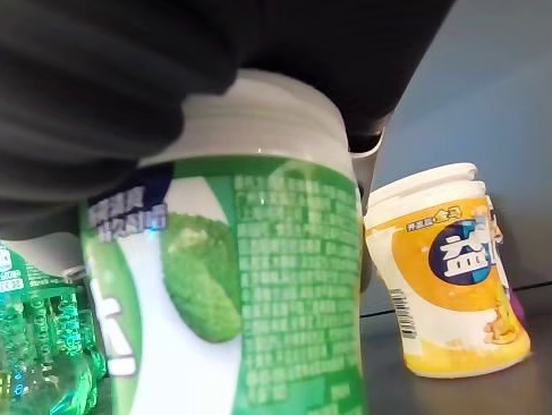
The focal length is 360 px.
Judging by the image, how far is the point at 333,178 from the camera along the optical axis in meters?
0.07

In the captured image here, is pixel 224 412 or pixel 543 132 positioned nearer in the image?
pixel 224 412

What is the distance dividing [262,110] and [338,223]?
25 mm

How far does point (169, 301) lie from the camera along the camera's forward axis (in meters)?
0.06

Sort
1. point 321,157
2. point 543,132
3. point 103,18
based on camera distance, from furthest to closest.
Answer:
point 543,132 → point 321,157 → point 103,18

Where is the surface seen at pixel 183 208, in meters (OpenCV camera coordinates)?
(-0.016, 0.000, 0.061)

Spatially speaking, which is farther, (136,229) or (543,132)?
(543,132)

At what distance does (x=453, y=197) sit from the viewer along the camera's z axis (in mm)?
175

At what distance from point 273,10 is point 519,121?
25.6cm

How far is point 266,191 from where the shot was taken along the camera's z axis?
6.2 centimetres

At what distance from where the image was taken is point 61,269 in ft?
0.29

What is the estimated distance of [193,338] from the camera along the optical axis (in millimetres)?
59

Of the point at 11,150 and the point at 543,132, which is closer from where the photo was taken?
the point at 11,150

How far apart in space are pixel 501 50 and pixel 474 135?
5.7 centimetres

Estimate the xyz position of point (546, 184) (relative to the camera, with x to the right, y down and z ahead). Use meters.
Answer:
(0.179, -0.015, 0.240)

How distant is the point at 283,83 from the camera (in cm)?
6.6

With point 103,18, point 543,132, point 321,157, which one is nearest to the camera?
point 103,18

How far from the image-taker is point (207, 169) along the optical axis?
6.2cm

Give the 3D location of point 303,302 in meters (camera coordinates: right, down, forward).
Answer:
(0.005, 0.017, 0.062)

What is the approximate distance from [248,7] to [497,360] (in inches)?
7.01

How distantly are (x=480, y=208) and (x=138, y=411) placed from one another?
17.5 cm

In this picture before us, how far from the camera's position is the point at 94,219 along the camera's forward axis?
0.07 m
